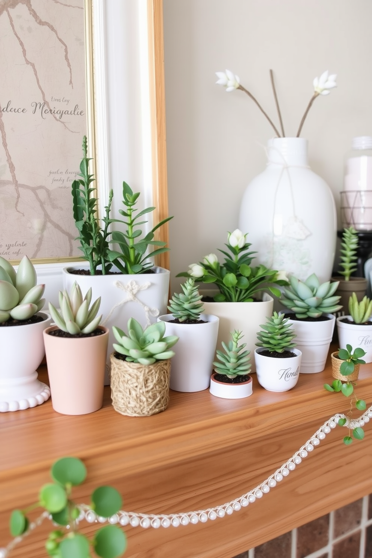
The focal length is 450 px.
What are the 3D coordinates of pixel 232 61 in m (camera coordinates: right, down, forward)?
(0.08, -0.38, 0.79)

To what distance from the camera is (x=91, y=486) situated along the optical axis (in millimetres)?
421

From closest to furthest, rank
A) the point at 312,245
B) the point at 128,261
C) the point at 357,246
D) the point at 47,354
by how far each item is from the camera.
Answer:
the point at 47,354
the point at 128,261
the point at 312,245
the point at 357,246

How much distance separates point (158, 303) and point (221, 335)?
10 cm

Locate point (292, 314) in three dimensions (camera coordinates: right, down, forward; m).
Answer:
(0.16, 0.05, 0.68)

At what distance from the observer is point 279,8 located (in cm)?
83

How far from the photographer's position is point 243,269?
65 centimetres

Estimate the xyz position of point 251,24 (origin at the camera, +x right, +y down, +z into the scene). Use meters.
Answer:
(0.12, -0.45, 0.80)

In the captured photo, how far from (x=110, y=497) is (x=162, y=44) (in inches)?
23.1

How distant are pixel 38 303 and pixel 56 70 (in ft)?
1.06

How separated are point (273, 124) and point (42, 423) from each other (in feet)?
2.17

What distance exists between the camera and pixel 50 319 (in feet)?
1.78

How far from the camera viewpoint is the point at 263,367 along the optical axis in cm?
56

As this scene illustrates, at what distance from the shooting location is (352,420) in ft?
2.13

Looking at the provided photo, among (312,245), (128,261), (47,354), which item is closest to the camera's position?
(47,354)

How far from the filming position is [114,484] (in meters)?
0.52

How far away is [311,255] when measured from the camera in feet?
2.40

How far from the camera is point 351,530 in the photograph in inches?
35.6

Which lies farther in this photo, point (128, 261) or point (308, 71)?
point (308, 71)

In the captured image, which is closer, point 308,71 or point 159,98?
point 159,98

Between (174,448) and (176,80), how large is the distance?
0.57 metres

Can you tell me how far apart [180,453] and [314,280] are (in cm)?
34

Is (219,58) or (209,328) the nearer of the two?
(209,328)
